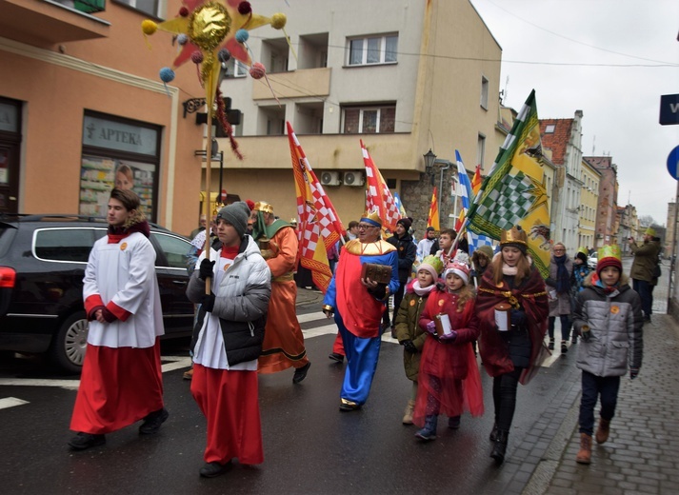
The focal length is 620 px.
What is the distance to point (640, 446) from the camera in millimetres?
5387

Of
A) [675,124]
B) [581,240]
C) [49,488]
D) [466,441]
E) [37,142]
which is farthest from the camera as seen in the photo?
[581,240]

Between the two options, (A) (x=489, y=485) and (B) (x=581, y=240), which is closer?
(A) (x=489, y=485)

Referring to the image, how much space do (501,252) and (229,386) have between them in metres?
2.52

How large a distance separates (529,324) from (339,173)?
19.0 metres

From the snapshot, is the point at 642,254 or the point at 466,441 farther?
the point at 642,254

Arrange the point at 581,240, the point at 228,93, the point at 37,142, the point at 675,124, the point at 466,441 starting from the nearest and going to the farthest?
the point at 466,441 → the point at 675,124 → the point at 37,142 → the point at 228,93 → the point at 581,240

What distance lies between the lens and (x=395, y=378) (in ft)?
24.8

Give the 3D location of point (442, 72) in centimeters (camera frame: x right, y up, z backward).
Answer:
(390, 663, -2342)

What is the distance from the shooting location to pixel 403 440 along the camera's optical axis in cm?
536

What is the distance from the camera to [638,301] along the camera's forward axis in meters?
4.99

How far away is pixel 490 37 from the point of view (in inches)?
1120

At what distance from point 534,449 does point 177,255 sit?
16.5 feet

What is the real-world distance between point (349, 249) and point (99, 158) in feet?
25.4

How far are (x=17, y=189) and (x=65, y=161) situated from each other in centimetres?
106

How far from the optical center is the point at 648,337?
11930 millimetres

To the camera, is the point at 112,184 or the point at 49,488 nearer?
the point at 49,488

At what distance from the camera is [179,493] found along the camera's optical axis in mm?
3975

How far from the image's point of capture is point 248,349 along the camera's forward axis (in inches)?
168

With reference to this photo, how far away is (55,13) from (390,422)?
844 cm

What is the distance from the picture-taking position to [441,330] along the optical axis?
536cm

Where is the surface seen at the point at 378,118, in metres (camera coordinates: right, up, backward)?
(1.48, 4.89, -23.42)

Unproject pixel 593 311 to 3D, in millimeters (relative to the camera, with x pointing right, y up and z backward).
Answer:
(2095, -530, -5090)
